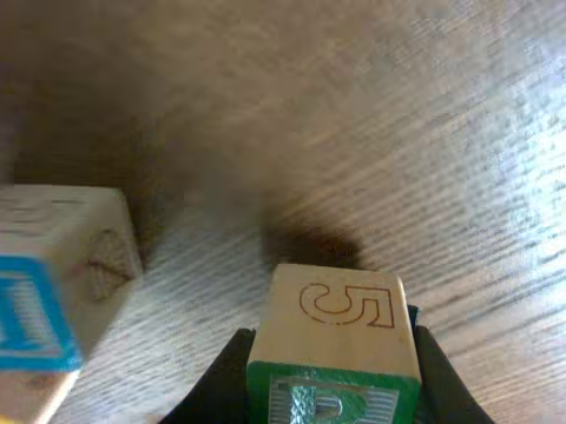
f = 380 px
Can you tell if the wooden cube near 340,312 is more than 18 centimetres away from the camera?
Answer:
no
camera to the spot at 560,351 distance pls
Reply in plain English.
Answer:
Measured from the camera, the spot at 560,351 is 11.0 centimetres away.
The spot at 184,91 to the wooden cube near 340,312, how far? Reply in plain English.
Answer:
In the real scene, the spot at 184,91 and the wooden cube near 340,312 are separated by 5.9 centimetres, point to point.
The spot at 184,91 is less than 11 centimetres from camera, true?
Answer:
yes
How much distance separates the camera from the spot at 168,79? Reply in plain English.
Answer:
The camera's distance to the spot at 168,79 comes out to 8.5 centimetres.
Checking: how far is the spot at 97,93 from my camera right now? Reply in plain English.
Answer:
From the lens, the spot at 97,93 is about 8.8 centimetres away.
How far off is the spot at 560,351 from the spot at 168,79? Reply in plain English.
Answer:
The 3D distance between the spot at 168,79 and the spot at 560,351 comes to 13.4 centimetres.
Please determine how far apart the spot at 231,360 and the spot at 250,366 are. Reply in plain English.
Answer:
The Euclidean distance from the spot at 231,360 to the spot at 250,366 measures 0.4 centimetres.
